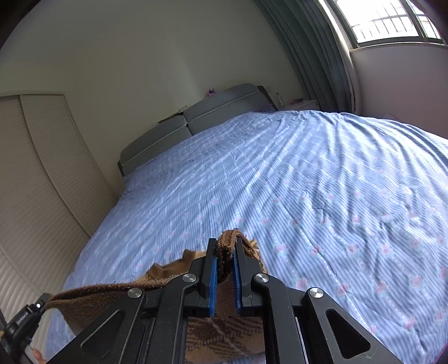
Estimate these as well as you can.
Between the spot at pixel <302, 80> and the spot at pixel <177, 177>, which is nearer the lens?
the spot at pixel <177, 177>

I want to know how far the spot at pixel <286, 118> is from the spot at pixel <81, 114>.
252.7 cm

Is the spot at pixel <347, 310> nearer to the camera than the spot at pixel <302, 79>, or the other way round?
the spot at pixel <347, 310>

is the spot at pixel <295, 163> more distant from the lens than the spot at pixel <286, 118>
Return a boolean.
false

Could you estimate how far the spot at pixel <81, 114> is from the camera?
177.8 cm

